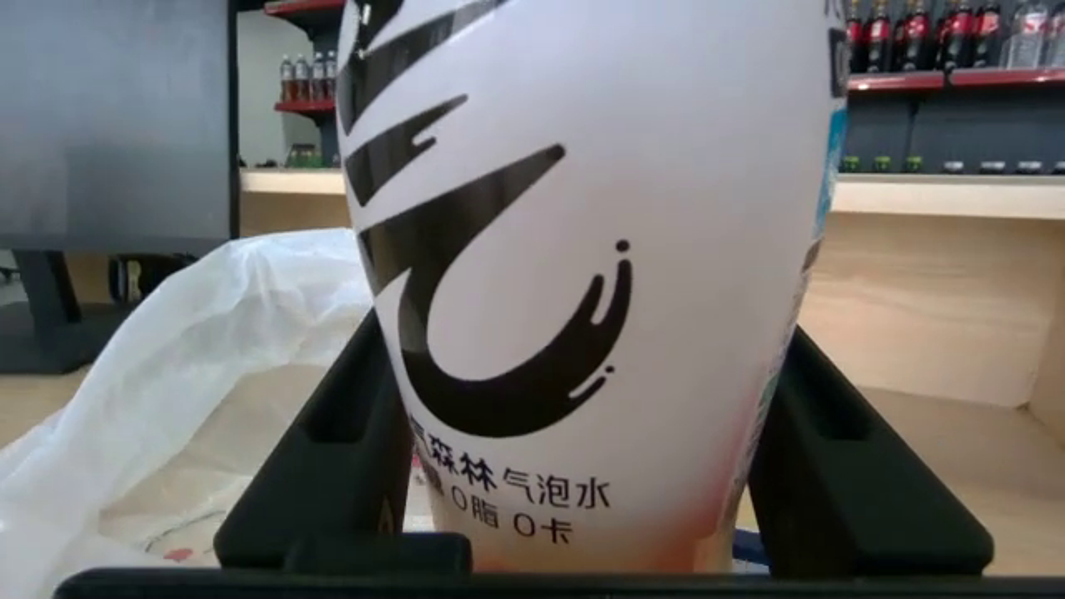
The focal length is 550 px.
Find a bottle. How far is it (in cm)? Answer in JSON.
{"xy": [583, 283], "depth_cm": 6.2}
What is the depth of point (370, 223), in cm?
7.0
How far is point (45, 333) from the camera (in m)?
0.58
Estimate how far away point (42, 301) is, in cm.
59.8
